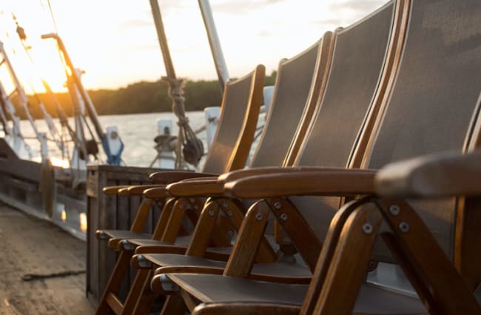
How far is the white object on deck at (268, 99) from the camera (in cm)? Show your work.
Edge pixels: (269, 85), (265, 112)
Real size: about 12.7 cm
Size in pixels = sqrt((269 - 265)^2 + (112 - 85)^2) = 27 px
Focal length: about 710 px
Distance from the camera = focal length * real size / size in pixels = 710 * 12.7 / 27 = 334.0 cm
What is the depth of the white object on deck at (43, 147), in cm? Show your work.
Edge pixels: (41, 132), (46, 160)
Real size: about 33.9 cm
Size in pixels = sqrt((46 - 41)^2 + (160 - 132)^2) = 28 px
Distance from the camera = focal length * real size / size in pixels = 710 * 33.9 / 28 = 859.6 cm
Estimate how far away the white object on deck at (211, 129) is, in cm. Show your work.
Edge pixels: (205, 108), (209, 148)
Real size: about 22.7 cm
Size in pixels = sqrt((209 - 205)^2 + (148 - 108)^2) = 40 px
Distance from the camera = focal length * real size / size in pixels = 710 * 22.7 / 40 = 402.9 cm
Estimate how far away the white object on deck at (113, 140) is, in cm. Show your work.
Edge pixels: (110, 125), (117, 154)
Real size: about 26.2 cm
Size in pixels = sqrt((117 - 110)^2 + (154 - 125)^2) = 30 px
Distance from the camera = focal length * real size / size in pixels = 710 * 26.2 / 30 = 620.1 cm
